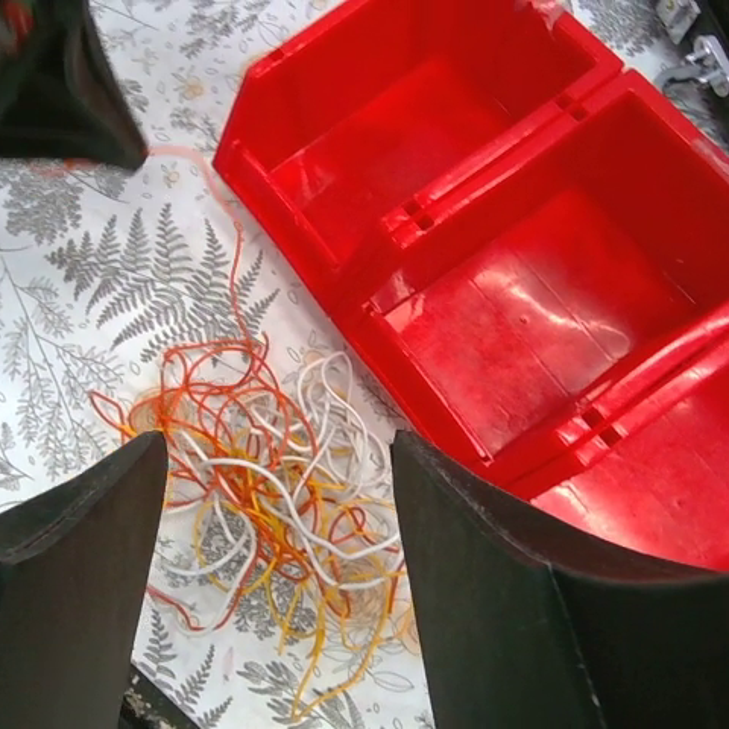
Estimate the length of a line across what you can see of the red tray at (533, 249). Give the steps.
Actual size ~ 18.2 cm
Edges: (409, 413), (695, 128)
Size in pixels = sqrt((695 - 409)**2 + (413 - 128)**2) = 404 px
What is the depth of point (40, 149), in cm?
26.7
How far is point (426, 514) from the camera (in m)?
0.119
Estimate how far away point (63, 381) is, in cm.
37.1
